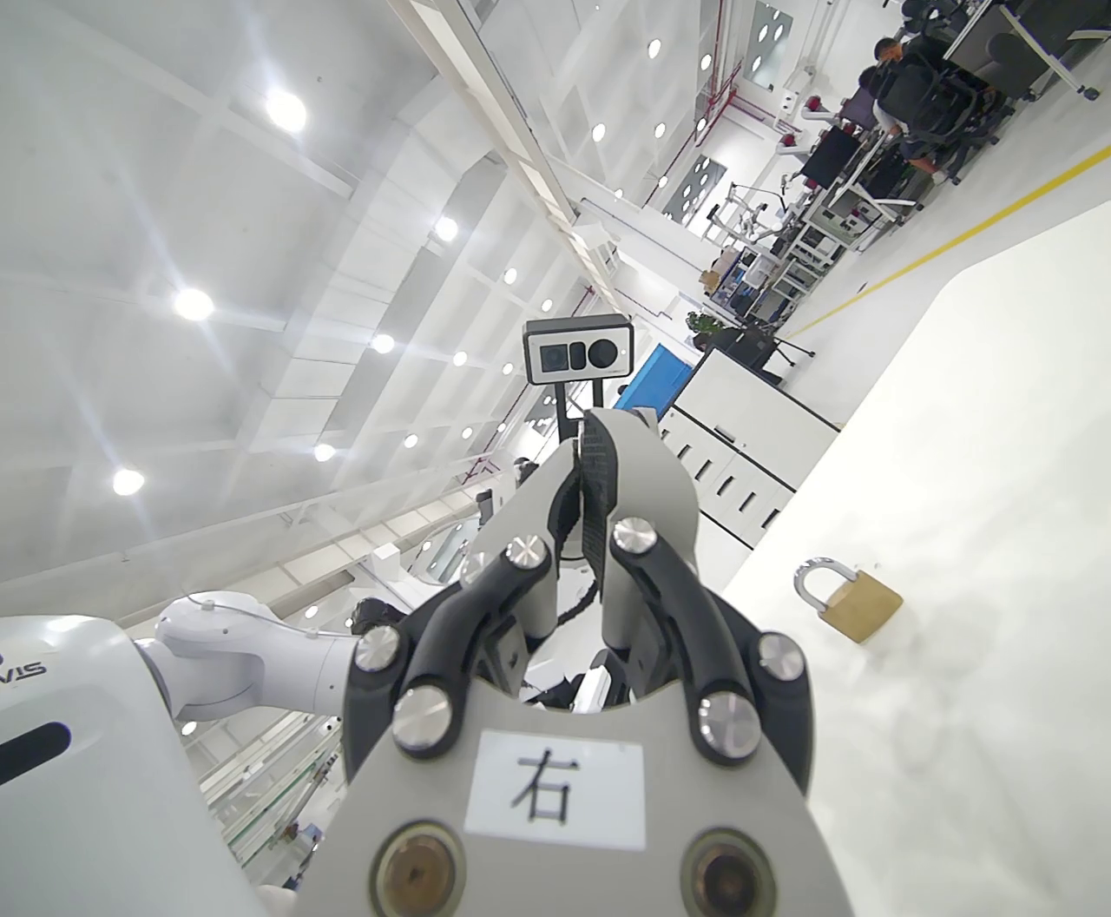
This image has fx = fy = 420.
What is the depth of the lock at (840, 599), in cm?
29.3
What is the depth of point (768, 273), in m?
5.917
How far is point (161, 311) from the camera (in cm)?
287.7
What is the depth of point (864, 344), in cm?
290.4
